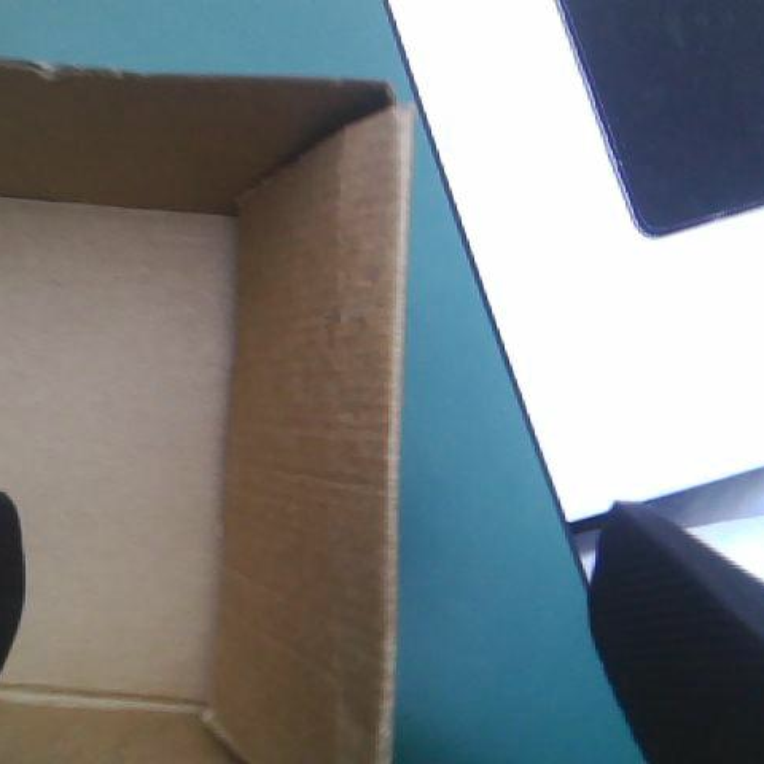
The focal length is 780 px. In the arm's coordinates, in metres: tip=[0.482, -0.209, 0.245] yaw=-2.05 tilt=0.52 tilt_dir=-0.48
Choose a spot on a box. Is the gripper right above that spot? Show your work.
Box: pixel (99, 295)
Going straight down, the gripper lands at: (301, 503)
Gap right in the image ≈ -0.076 m
Gap up in the image ≈ 0.075 m
Image right, in the arm's axes = (cos(yaw), sin(yaw)) = (cos(-2.05), sin(-2.05)) = (-0.461, -0.887)
Image up, in the arm's axes = (-sin(yaw), cos(yaw)) = (0.887, -0.461)
Move = gap right · image right + gap up · image up = -0.076 · (-0.461, -0.887) + 0.075 · (0.887, -0.461) = (0.102, 0.033) m
New position = tip + move = (0.482, -0.209) + (0.102, 0.033) = (0.584, -0.176) m
Length of the move = √(0.102² + 0.033²) = 0.107 m
Lined up (within 0.02 m)? 0.107 ≥ 0.02, so no
